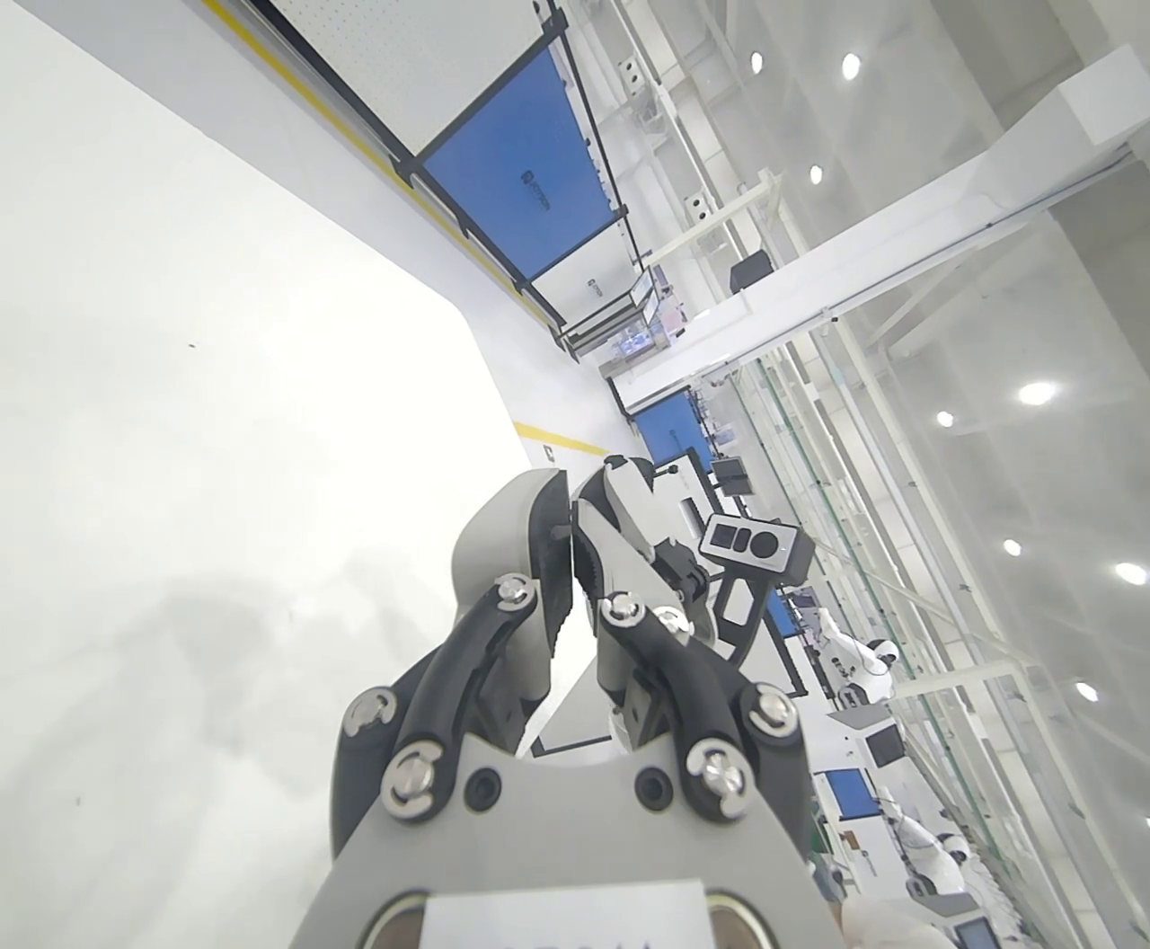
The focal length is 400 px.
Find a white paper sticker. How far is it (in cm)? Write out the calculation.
Location: (636, 914)
Endpoints: (425, 914), (707, 914)
Size in pixels = 707 - 425 = 282 px
True size ≈ 3.2 cm
Depth = focal length · true size / size in pixels = 400 · 3.2 / 282 = 4.5 cm
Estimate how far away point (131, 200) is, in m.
0.240
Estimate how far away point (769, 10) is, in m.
3.068
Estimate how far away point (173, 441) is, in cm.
21.6
